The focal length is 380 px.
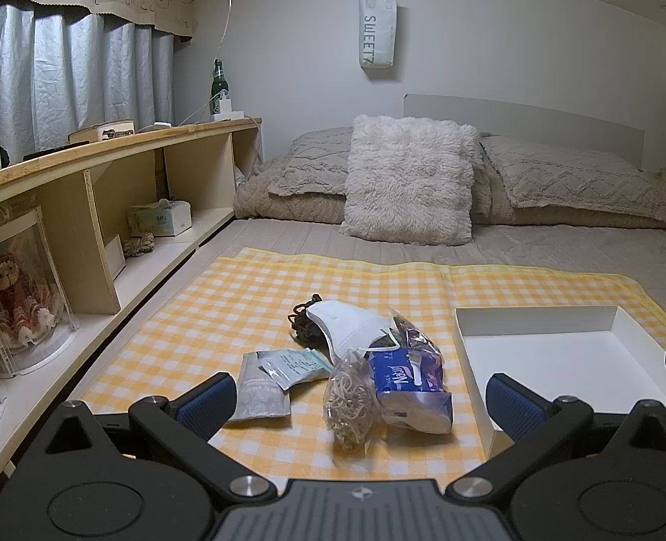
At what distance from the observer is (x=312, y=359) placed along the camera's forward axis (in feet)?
1.625

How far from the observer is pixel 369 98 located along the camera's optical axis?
4.411 feet

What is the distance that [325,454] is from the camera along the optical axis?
1.176ft

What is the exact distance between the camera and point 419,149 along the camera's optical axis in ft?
3.181

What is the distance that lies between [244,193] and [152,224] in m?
0.316

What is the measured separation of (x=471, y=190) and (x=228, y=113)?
2.726 feet

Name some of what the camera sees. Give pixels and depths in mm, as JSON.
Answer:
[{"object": "blue tissue pack", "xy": [410, 387], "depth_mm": 363}, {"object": "white face mask", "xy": [344, 323], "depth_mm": 526}, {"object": "flat grey pouch", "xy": [260, 391], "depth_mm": 419}, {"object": "shallow white box", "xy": [572, 359], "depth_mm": 483}, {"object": "pale sachet", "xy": [293, 366], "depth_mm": 465}, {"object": "yellow checked cloth", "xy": [271, 283], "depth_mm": 754}]

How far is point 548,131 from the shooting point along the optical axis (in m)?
1.308

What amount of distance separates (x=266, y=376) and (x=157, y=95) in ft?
3.934

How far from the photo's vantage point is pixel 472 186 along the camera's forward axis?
1084 millimetres

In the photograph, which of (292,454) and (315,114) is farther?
(315,114)

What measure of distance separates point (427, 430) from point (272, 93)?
136.0 cm

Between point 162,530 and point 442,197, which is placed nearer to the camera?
point 162,530

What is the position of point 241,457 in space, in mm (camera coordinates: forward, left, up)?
(344, 96, -188)

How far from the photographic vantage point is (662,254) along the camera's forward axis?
0.831 m

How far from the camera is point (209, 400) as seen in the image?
0.118 metres

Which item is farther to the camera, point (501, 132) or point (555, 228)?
point (501, 132)

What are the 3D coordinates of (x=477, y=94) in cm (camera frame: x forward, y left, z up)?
(129.2, -55.0, 69.8)
